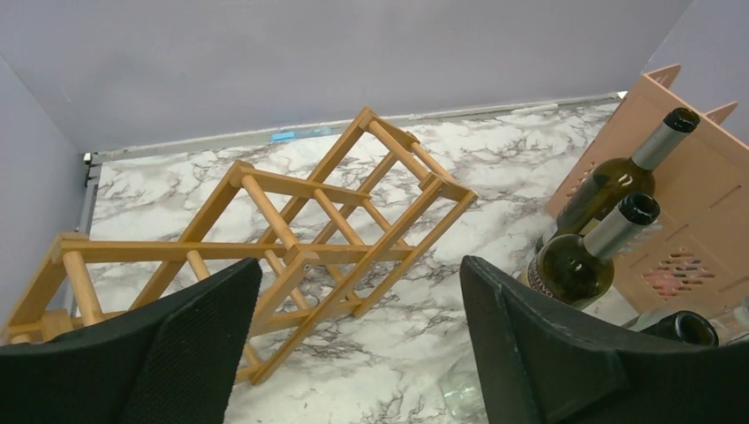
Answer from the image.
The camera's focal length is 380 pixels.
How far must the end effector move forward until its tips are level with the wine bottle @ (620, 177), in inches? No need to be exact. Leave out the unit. 10
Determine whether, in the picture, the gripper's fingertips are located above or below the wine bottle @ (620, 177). below
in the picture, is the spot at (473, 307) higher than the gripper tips no
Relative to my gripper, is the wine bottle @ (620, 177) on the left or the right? right
